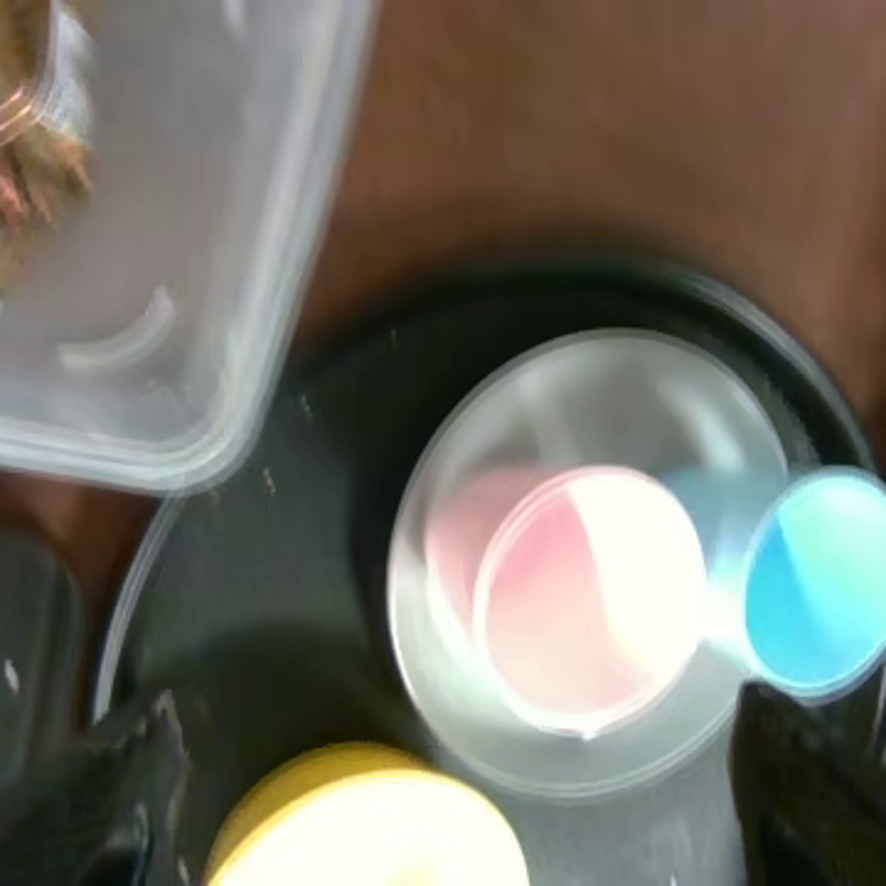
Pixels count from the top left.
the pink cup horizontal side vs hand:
Right.
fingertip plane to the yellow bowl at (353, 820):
11.0 cm.
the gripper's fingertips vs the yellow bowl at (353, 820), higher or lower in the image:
Higher.
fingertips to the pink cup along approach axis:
12.8 cm.
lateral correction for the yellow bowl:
Left.
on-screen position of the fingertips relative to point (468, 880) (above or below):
Above.
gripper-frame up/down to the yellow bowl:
Down 15.4 cm.
